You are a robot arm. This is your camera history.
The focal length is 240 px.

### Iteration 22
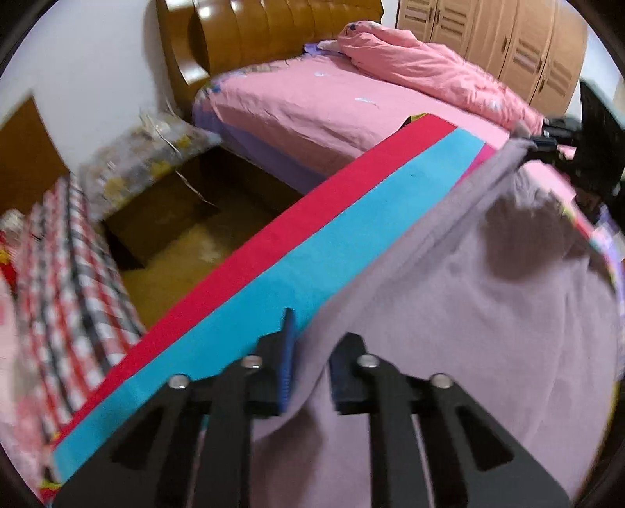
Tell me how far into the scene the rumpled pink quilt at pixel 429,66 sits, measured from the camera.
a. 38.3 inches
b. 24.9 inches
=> b
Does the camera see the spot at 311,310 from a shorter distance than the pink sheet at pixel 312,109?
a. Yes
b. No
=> a
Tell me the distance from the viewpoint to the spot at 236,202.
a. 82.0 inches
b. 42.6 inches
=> b

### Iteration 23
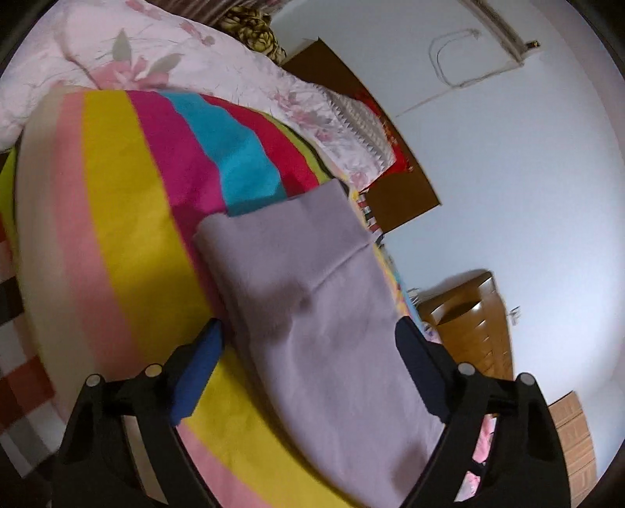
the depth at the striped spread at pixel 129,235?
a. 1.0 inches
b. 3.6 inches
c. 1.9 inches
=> b
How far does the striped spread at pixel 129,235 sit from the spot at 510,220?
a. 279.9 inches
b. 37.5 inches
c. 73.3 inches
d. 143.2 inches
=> c
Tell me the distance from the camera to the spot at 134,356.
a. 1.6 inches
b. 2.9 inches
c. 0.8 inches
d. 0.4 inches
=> b
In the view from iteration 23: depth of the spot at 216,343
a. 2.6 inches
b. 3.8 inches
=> b

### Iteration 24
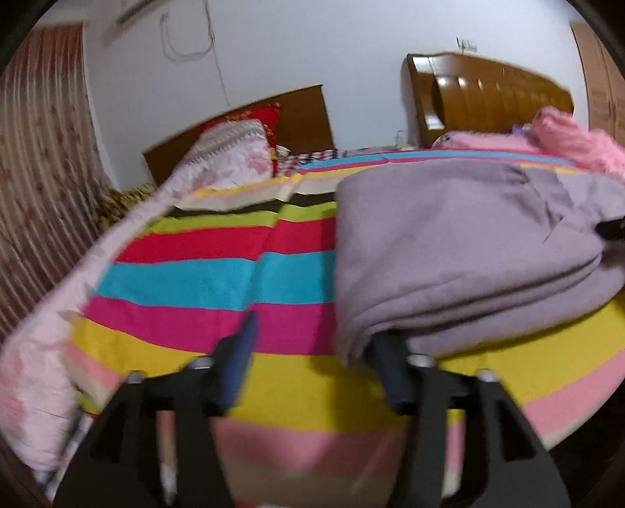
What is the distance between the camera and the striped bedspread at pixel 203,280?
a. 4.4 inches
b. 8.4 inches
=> b

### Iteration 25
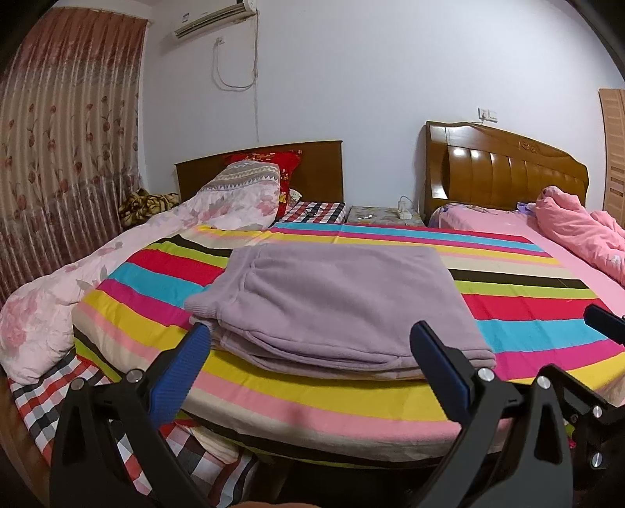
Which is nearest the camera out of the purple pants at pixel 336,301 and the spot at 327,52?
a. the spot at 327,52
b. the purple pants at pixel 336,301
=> b
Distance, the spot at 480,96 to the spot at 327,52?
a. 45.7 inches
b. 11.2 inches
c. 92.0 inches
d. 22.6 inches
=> a
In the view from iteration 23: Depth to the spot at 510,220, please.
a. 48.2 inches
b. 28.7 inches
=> a
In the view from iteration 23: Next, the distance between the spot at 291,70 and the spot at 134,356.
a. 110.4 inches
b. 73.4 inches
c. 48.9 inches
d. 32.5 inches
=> b
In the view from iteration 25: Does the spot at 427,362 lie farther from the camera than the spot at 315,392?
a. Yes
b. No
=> b
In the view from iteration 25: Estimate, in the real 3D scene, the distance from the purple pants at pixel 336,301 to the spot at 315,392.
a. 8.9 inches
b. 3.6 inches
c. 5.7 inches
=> b
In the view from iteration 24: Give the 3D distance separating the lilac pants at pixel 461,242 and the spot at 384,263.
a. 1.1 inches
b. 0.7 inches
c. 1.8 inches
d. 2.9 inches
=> c
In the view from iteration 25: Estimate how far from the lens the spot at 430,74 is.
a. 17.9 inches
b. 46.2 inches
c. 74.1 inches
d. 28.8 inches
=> b
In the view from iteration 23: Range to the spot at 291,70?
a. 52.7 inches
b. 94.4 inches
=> a
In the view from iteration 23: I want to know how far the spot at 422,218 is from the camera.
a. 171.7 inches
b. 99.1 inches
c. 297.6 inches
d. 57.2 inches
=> d
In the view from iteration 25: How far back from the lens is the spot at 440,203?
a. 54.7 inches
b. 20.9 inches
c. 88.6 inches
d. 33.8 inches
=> a
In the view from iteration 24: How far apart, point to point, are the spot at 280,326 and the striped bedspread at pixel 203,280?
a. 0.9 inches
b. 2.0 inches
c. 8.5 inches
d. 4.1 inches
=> d
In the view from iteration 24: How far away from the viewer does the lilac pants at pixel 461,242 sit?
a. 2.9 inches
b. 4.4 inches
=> b
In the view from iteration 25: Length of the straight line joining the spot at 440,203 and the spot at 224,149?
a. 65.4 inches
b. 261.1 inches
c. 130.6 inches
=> a
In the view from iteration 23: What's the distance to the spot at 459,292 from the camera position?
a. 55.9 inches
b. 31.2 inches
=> a
